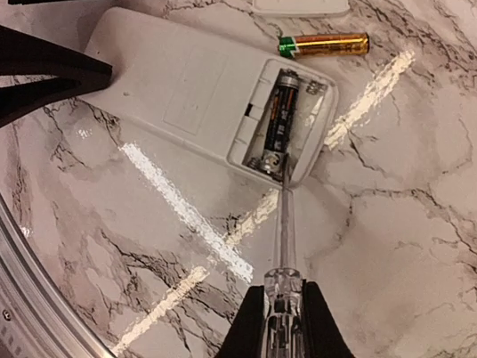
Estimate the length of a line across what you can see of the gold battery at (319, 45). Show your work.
Real size ≈ 4.3 cm
Edges: (277, 47), (369, 43)
Size in the image = √((369 - 277)² + (47 - 43)²) = 92 px
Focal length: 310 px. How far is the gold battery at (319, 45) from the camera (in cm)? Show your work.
Depth = focal length × real size / size in the image = 310 × 4.3 / 92 = 14.5 cm
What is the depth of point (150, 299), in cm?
14.6
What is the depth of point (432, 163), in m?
0.13
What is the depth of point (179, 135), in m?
0.13
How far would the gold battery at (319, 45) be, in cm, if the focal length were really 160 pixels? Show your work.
Depth = focal length × real size / size in the image = 160 × 4.3 / 92 = 7.5 cm
